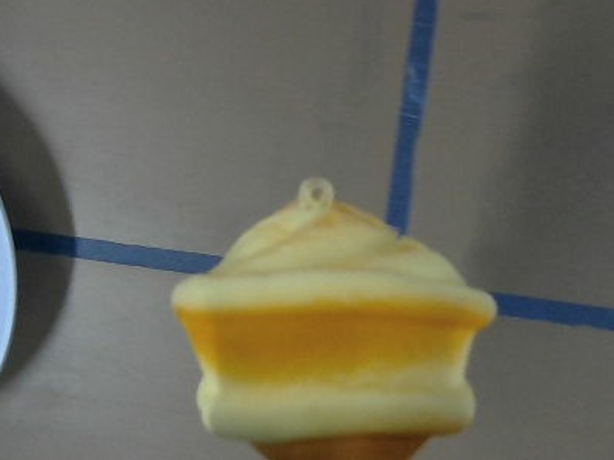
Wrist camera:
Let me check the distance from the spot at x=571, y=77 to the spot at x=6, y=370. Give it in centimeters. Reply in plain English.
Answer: It's about 28.2 centimeters.
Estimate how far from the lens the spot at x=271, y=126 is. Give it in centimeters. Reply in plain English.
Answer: 30.0 centimeters from the camera.
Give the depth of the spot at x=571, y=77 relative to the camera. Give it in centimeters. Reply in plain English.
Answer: Roughly 29.0 centimeters from the viewpoint.
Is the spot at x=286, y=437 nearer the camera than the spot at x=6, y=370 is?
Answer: yep
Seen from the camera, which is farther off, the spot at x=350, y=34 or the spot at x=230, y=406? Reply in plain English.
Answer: The spot at x=350, y=34 is the more distant one.
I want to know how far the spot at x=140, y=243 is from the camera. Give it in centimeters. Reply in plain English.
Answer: 31.4 centimeters from the camera.
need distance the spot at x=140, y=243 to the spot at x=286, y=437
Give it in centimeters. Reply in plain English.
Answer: About 21.6 centimeters apart.
